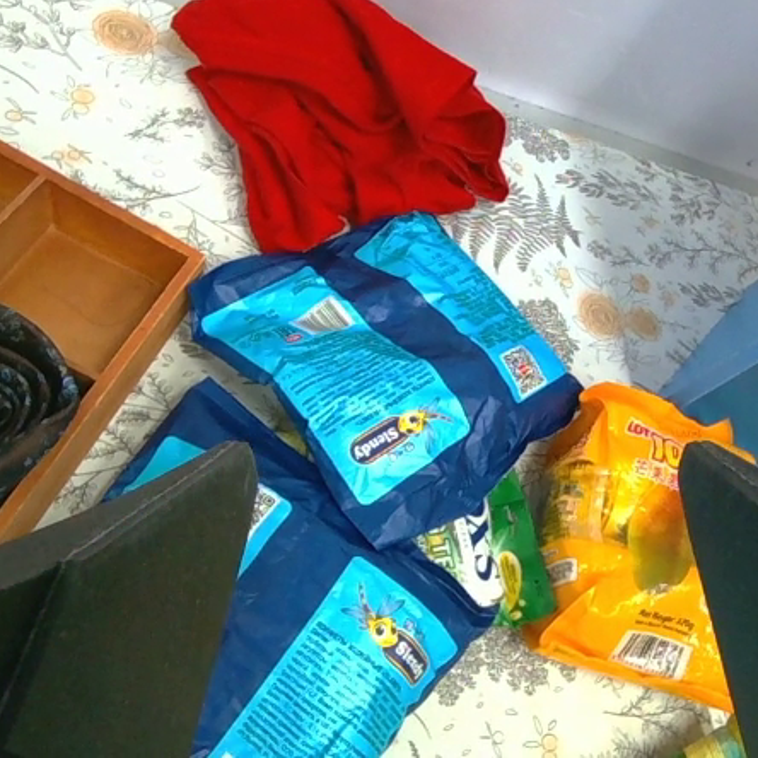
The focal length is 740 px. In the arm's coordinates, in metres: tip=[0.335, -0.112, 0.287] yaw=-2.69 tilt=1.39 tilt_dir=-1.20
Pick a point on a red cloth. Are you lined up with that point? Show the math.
Red cloth: at (354, 113)
Spot straight below the gripper: (268, 615)
Offset right in the picture: about 0.010 m
Offset up in the picture: about 0.316 m
Picture right, in the arm's axes = (cos(yaw), sin(yaw)) = (cos(-2.69), sin(-2.69)) = (-0.900, -0.436)
Picture up, in the arm's axes = (-sin(yaw), cos(yaw)) = (0.436, -0.900)
Move = offset right * picture right + offset up * picture up = 0.010 * (-0.900, -0.436) + 0.316 * (0.436, -0.900) = (0.129, -0.289) m
Goal = tip + move = (0.335, -0.112) + (0.129, -0.289) = (0.464, -0.401) m
Length of the move = sqrt(0.129^2 + (-0.289)^2) = 0.316 m
Lined up (within 0.02 m)? 0.316 >= 0.02, so no
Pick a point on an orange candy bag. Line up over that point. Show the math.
Orange candy bag: at (630, 630)
Spot straight below the gripper: (268, 615)
Offset right in the picture: about 0.192 m
Offset up in the picture: about 0.007 m, after correcting for the viewing angle (in raw pixels, the point is below the landing spot)
Picture right, in the arm's axes = (cos(yaw), sin(yaw)) = (cos(-2.69), sin(-2.69)) = (-0.900, -0.436)
Picture up, in the arm's axes = (-sin(yaw), cos(yaw)) = (0.436, -0.900)
Move = offset right * picture right + offset up * picture up = 0.192 * (-0.900, -0.436) + 0.007 * (0.436, -0.900) = (-0.170, -0.090) m
Goal = tip + move = (0.335, -0.112) + (-0.170, -0.090) = (0.165, -0.202) m
Length of the move = sqrt((-0.170)^2 + (-0.090)^2) = 0.192 m
Lined up before the move (within 0.02 m)? 0.192 >= 0.02, so no
